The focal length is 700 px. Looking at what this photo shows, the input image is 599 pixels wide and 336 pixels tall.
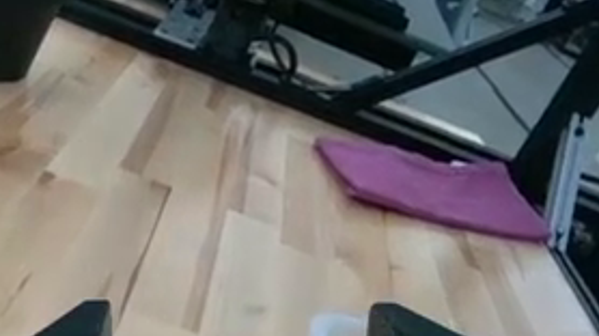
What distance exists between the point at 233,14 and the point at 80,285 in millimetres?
458

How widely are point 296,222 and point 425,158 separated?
12.32 inches

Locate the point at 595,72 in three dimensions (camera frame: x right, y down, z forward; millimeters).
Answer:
(306, -99, 807)

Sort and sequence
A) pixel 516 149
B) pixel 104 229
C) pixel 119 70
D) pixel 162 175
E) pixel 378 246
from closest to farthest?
pixel 104 229 → pixel 162 175 → pixel 378 246 → pixel 119 70 → pixel 516 149

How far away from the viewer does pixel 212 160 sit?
592 mm

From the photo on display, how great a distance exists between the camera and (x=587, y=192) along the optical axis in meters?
0.85

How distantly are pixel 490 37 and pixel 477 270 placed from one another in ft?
1.00

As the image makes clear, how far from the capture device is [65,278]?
374 mm

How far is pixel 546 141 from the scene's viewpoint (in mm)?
836

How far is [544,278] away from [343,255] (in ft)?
0.71

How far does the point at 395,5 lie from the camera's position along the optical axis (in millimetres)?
1018

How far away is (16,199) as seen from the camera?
16.47 inches

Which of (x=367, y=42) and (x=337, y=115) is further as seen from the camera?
(x=367, y=42)

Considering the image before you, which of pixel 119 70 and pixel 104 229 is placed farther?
pixel 119 70

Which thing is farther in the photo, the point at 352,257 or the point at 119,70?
the point at 119,70

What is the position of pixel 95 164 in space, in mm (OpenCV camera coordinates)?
(-151, -3, 501)

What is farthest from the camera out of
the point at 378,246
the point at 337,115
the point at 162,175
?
the point at 337,115

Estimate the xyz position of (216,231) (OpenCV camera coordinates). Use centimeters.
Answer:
(-6.0, 4.5, 49.0)

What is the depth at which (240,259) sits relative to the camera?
47.1 centimetres

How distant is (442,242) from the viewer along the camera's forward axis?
0.64m

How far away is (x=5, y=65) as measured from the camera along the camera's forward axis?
0.55 meters

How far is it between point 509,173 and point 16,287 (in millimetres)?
642

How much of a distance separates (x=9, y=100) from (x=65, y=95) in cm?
5.9
